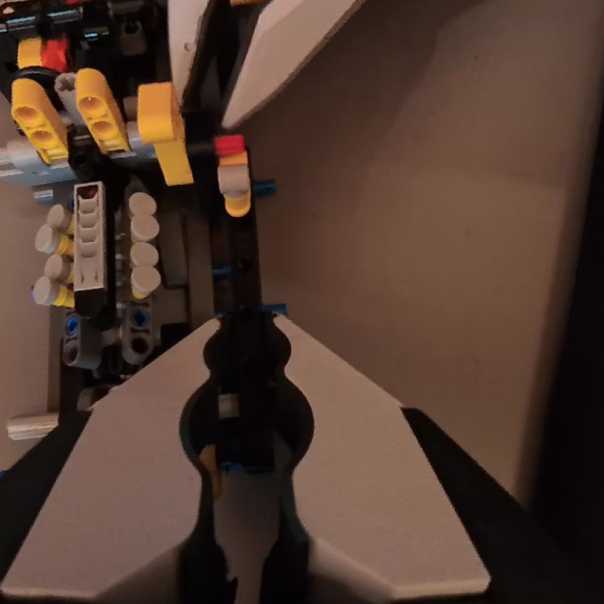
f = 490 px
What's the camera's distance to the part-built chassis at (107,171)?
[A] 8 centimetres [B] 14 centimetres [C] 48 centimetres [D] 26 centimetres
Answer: [B] 14 centimetres
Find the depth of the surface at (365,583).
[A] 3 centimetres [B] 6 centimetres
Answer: [B] 6 centimetres
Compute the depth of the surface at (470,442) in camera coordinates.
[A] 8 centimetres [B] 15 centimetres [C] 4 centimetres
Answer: [B] 15 centimetres
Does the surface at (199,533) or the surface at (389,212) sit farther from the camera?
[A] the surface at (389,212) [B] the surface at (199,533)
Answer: [A] the surface at (389,212)
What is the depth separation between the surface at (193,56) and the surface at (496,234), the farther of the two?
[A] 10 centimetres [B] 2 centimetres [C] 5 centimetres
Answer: [C] 5 centimetres
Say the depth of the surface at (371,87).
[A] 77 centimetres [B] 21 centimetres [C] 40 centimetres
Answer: [B] 21 centimetres
